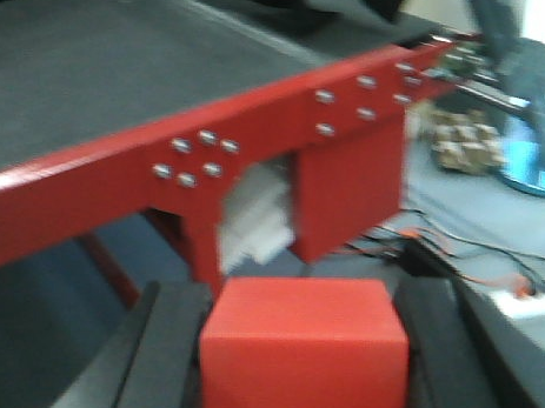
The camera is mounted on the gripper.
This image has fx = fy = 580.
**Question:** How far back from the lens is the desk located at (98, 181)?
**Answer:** Approximately 25.4 inches.

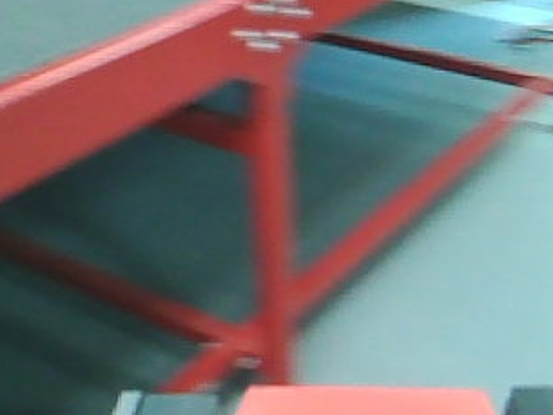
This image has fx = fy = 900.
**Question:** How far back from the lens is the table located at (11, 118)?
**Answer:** Approximately 35.1 inches.

